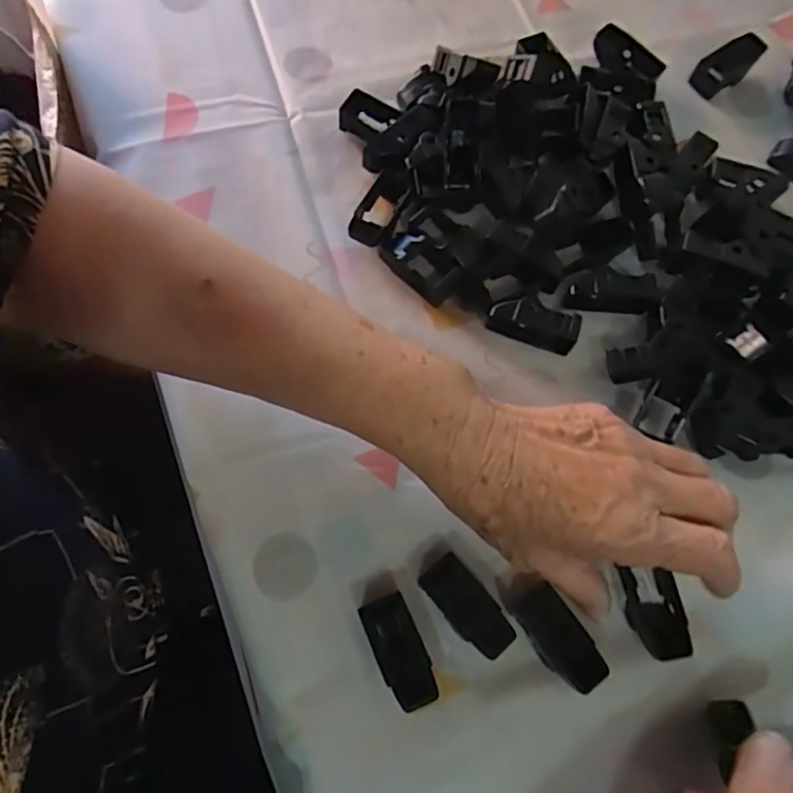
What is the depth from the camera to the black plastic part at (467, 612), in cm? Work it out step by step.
Opposite edges: (432, 563), (502, 652)
Real size across the view: about 5.6 cm
Size in pixels = sqrt((502 - 432)^2 + (652 - 563)^2) = 113 px
Focal length: about 580 px
Depth = focal length * real size / size in pixels = 580 * 5.6 / 113 = 28.7 cm
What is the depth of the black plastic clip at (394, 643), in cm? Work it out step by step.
Opposite edges: (376, 598), (423, 707)
Real size across the view: about 5.6 cm
Size in pixels = sqrt((423 - 376)^2 + (707 - 598)^2) = 119 px
Depth = focal length * real size / size in pixels = 580 * 5.6 / 119 = 27.3 cm
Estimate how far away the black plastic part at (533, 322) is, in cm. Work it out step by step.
Opposite edges: (491, 307), (578, 338)
Real size across the view: about 5.2 cm
Size in pixels = sqrt((578 - 491)^2 + (338 - 307)^2) = 92 px
Depth = focal length * real size / size in pixels = 580 * 5.2 / 92 = 32.8 cm
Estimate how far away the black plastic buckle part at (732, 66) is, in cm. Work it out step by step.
Opposite edges: (692, 88), (763, 41)
Real size across the view: about 5.8 cm
Size in pixels = sqrt((763 - 692)^2 + (88 - 41)^2) = 85 px
Depth = focal length * real size / size in pixels = 580 * 5.8 / 85 = 39.6 cm
